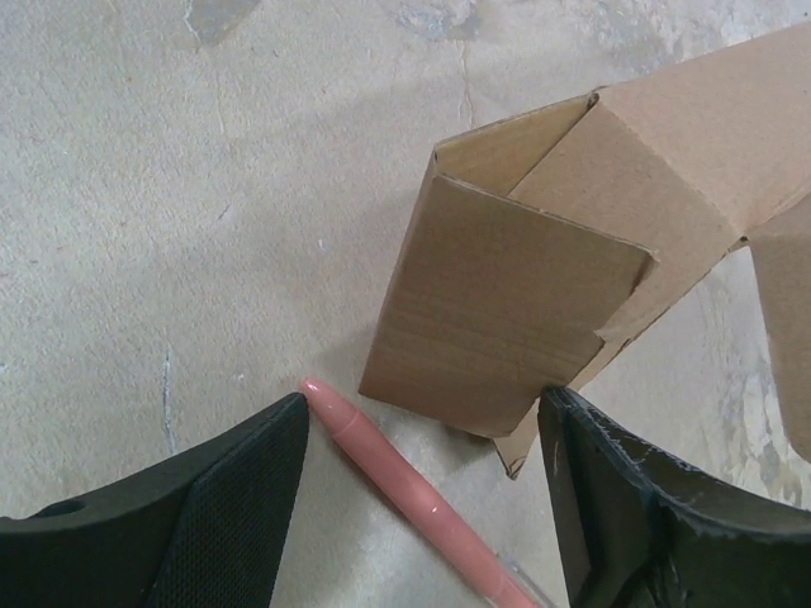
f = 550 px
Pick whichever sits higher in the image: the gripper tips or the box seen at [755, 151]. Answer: In the image, the box seen at [755, 151] appears higher than the gripper tips.
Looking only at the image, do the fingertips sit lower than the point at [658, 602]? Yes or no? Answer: No.
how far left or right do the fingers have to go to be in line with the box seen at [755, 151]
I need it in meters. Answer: Close to 0.082 m right.
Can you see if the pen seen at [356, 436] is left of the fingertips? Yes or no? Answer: Yes
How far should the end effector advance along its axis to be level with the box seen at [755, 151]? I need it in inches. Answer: 1.6 in.
